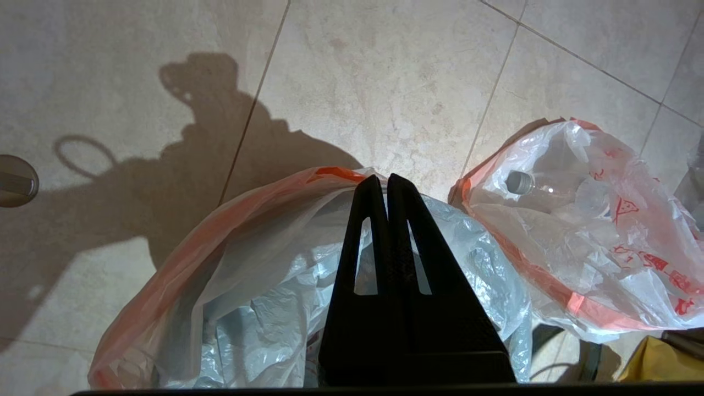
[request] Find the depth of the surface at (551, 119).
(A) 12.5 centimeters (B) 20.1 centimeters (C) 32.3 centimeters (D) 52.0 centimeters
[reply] (D) 52.0 centimeters
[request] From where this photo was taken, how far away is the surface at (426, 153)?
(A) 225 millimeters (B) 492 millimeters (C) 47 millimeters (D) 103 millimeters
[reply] (B) 492 millimeters
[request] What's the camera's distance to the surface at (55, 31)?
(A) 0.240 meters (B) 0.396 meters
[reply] (B) 0.396 meters
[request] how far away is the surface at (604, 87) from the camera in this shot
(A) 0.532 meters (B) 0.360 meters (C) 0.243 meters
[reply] (A) 0.532 meters
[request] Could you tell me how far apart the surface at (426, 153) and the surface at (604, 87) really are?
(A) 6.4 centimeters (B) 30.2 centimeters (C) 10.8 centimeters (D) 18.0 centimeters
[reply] (B) 30.2 centimeters
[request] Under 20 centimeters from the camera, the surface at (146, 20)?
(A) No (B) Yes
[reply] (A) No
